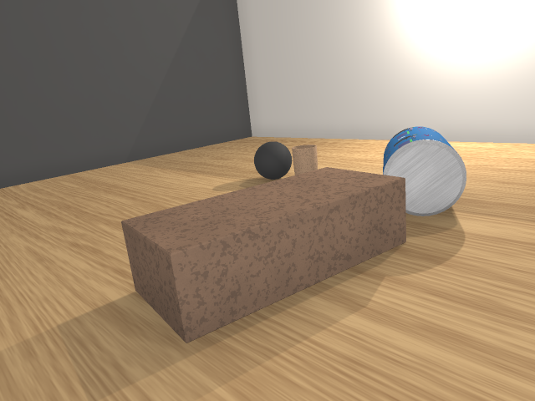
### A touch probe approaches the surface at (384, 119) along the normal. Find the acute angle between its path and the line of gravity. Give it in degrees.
Approx. 90 deg

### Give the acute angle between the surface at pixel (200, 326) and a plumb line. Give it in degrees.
Approx. 0 deg

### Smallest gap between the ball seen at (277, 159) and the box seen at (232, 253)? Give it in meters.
Approx. 0.195 m

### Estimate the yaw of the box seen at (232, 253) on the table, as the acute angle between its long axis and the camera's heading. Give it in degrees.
Approx. 56 deg

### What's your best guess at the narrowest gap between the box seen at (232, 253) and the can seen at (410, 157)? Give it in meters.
Approx. 0.040 m

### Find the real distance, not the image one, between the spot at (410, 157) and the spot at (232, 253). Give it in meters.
Approx. 0.218 m

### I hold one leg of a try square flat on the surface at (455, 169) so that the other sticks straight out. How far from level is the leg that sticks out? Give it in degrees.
Approx. 0 deg

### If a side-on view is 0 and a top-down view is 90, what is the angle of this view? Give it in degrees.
Approx. 15 deg

